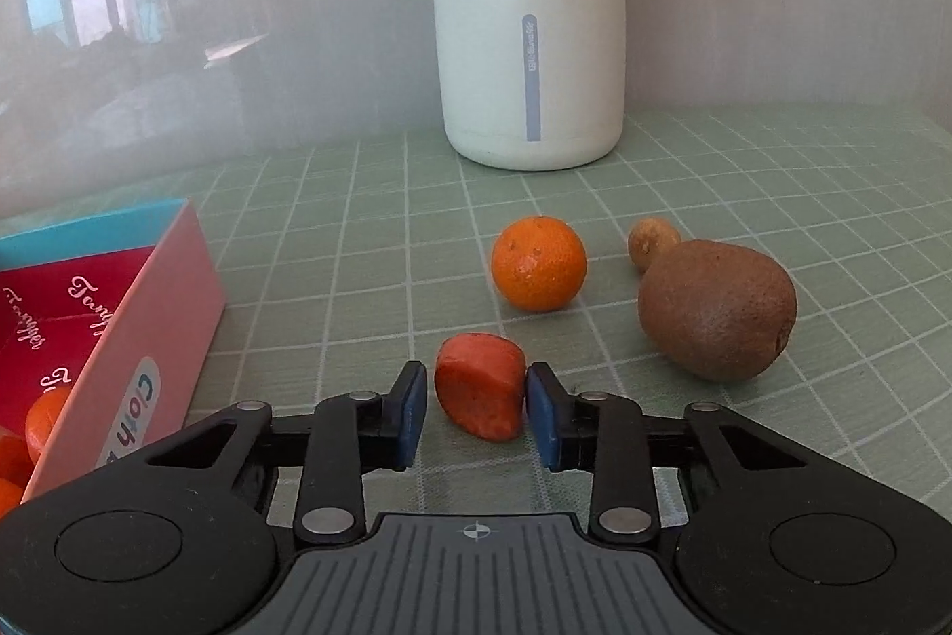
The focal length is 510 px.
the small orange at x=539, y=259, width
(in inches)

Around 1.5 inches

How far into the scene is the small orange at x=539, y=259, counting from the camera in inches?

Around 7.4 inches

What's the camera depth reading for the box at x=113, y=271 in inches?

Around 8.1 inches

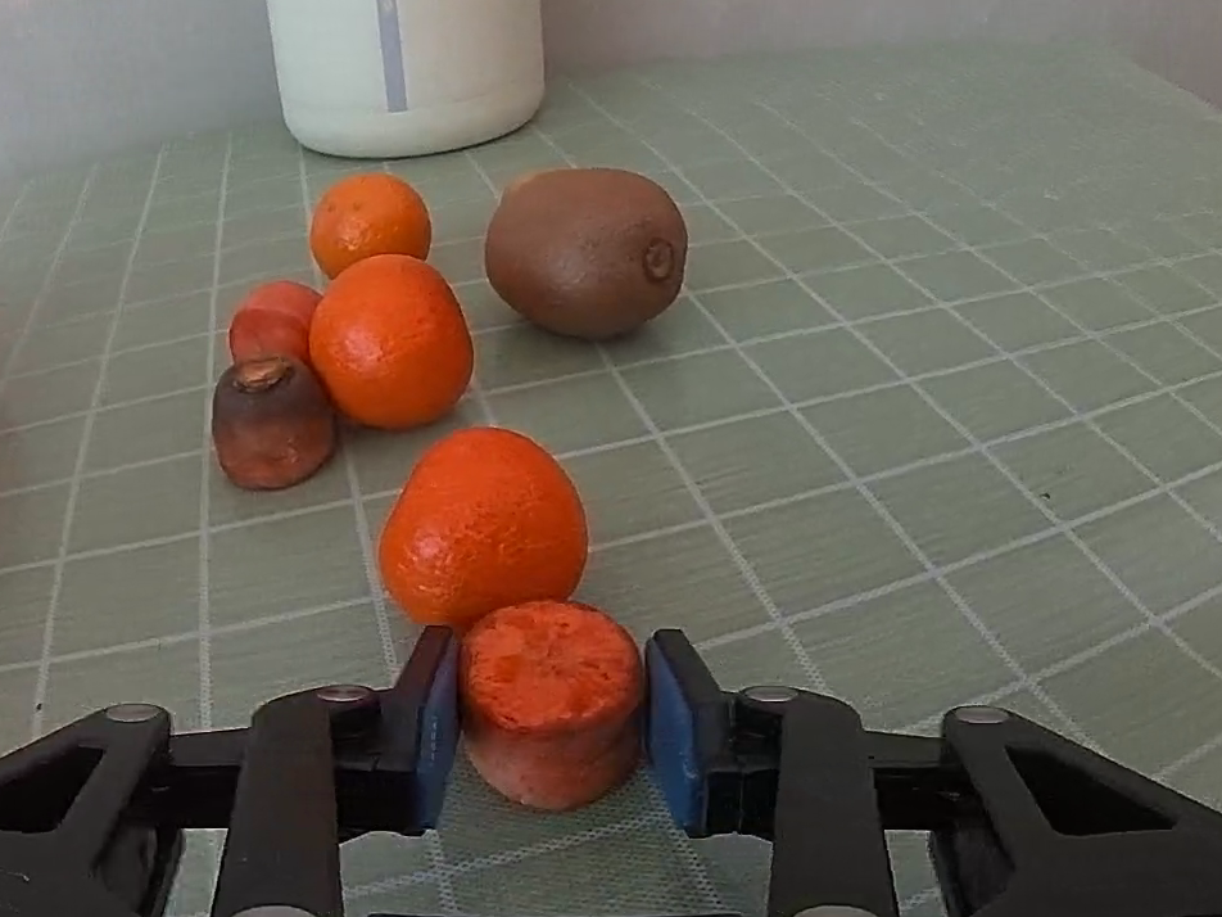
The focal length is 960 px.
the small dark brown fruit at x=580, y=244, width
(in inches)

Around 2.1 inches

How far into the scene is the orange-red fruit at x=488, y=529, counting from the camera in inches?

Around 6.3 inches

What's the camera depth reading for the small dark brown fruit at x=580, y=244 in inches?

Around 9.6 inches

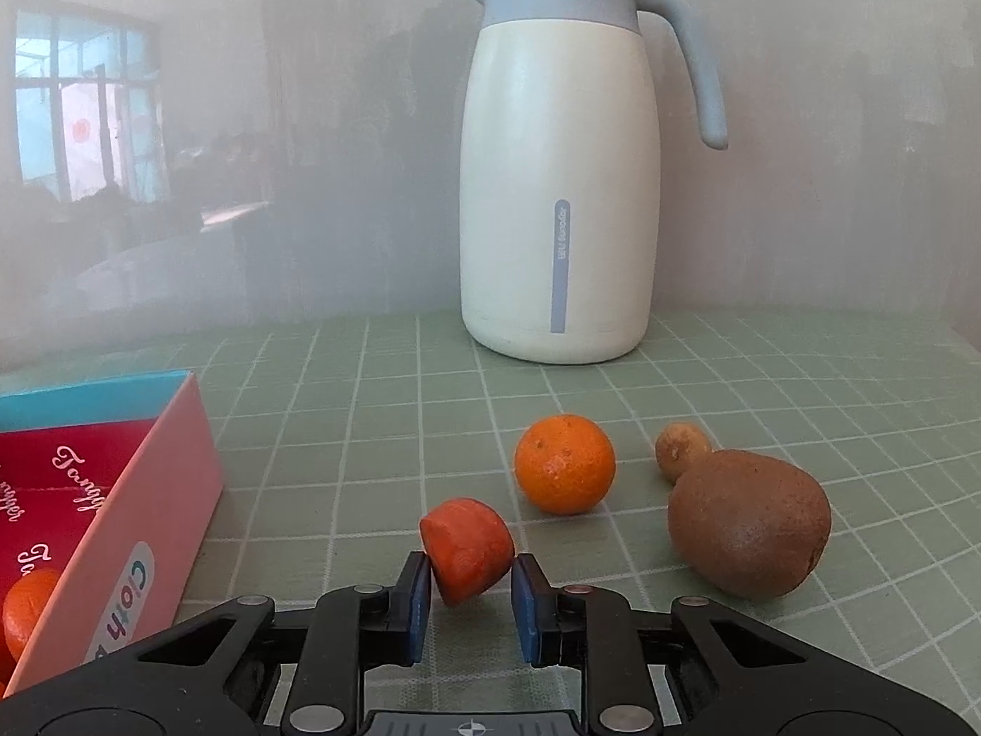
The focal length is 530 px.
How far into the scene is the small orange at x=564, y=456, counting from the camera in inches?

Around 7.3 inches

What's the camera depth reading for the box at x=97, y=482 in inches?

Around 8.3 inches

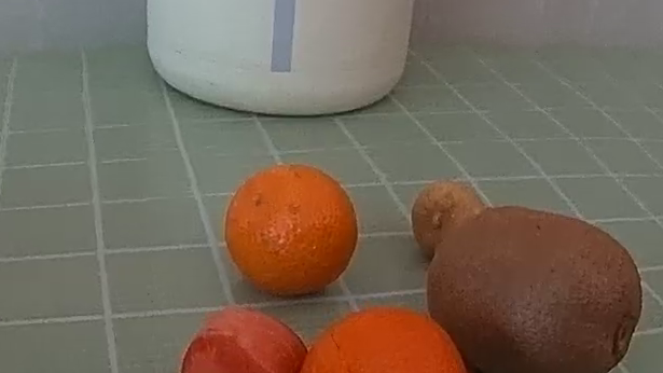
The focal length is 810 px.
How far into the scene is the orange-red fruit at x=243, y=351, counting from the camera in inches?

Around 6.8 inches

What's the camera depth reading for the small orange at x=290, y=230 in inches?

Around 8.6 inches

